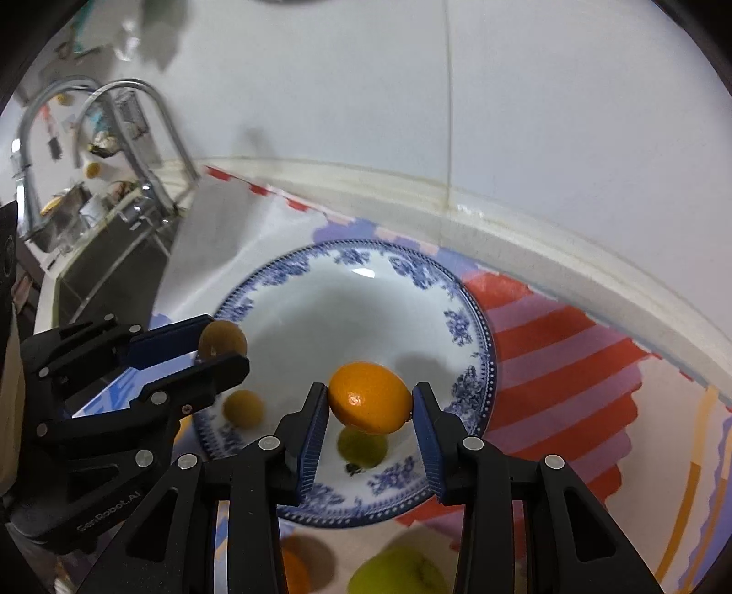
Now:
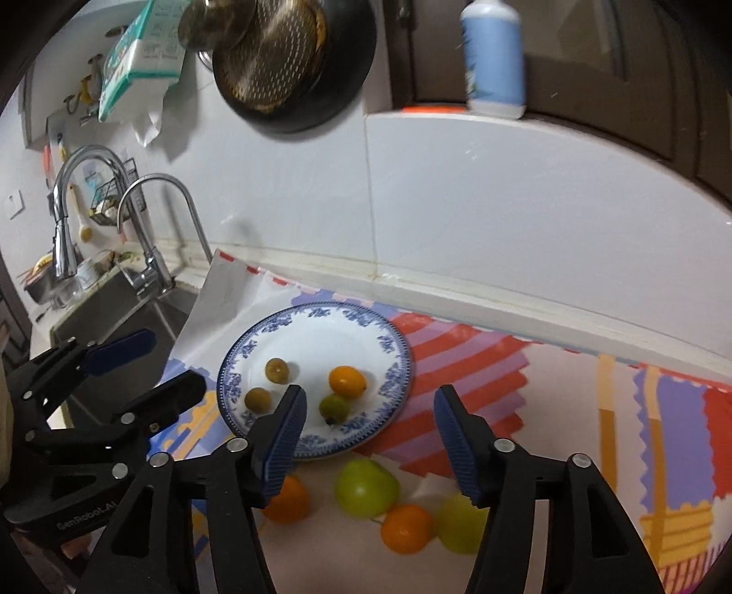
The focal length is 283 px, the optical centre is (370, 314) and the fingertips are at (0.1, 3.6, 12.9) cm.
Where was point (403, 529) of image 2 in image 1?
out of view
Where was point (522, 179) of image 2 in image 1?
out of view
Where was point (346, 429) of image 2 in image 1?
[377, 484]
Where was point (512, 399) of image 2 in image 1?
[619, 440]
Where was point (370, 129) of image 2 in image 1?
out of view
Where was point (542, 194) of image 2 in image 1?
out of view
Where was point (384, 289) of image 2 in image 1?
[458, 229]
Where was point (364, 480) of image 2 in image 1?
out of view
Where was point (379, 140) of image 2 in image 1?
out of view
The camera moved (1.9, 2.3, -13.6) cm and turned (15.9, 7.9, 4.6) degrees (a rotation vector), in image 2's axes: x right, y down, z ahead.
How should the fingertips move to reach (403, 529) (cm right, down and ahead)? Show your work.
Match in image 1: out of view, so can't triangulate
Depth by eye ~ 15.0 cm
Right of the camera ~ 2.2 cm
Down from the camera ~ 14.6 cm
Offset = (right, down, depth) - fingertips = (2.2, 14.6, 15.0) - (0.1, 3.6, 12.9) = (2.1, 11.0, 2.1) cm
Between the fingers? no
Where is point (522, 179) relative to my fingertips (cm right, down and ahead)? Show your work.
Match in image 1: out of view, so can't triangulate
Depth by eye ~ 21.7 cm
Right of the camera ~ 14.4 cm
Down from the camera ~ -12.8 cm
Offset = (right, down, depth) - fingertips = (14.4, -12.8, 21.7) - (0.1, 3.6, 12.9) = (14.3, -16.4, 8.8) cm
Between the fingers? no
